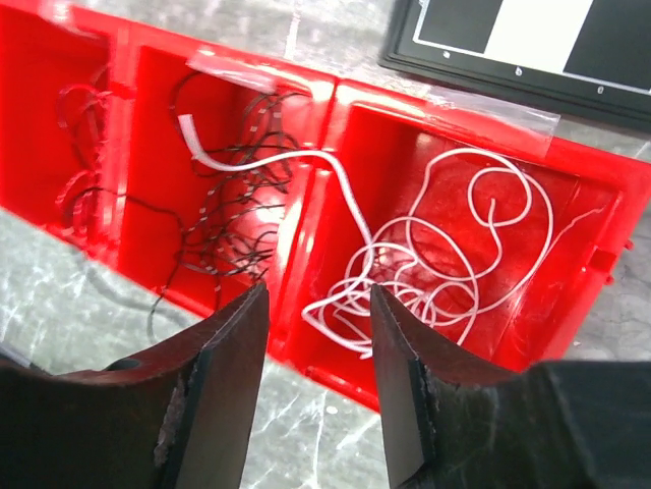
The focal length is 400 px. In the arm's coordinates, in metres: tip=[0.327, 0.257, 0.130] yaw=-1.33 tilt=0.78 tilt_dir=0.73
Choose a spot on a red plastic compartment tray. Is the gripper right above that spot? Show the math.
Red plastic compartment tray: pixel (382, 134)
Going straight down, the gripper lands at: (401, 240)
Gap right in the image ≈ -0.002 m
Gap up in the image ≈ 0.060 m
Image right, in the arm's axes = (cos(yaw), sin(yaw)) = (cos(-1.33), sin(-1.33)) = (0.238, -0.971)
Image up, in the arm's axes = (-sin(yaw), cos(yaw)) = (0.971, 0.238)
Move = gap right × image right + gap up × image up = -0.002 × (0.238, -0.971) + 0.060 × (0.971, 0.238) = (0.058, 0.016) m
New position = tip + move = (0.327, 0.257) + (0.058, 0.016) = (0.385, 0.273) m
Length of the move = √(0.058² + 0.016²) = 0.060 m
Lined up (within 0.02 m)? 0.060 ≥ 0.02, so no
